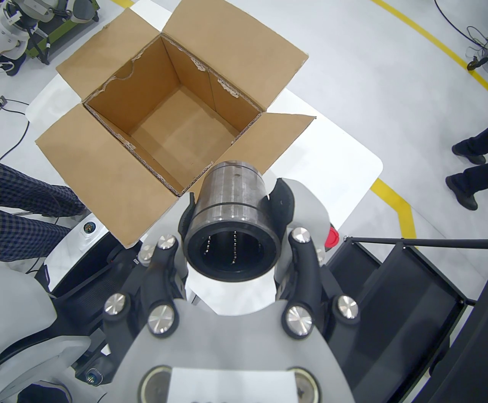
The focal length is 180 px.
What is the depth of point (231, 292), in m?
0.45
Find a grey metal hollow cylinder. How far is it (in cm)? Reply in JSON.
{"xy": [230, 214], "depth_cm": 8.8}
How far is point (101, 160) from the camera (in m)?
0.33
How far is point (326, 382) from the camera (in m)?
0.04
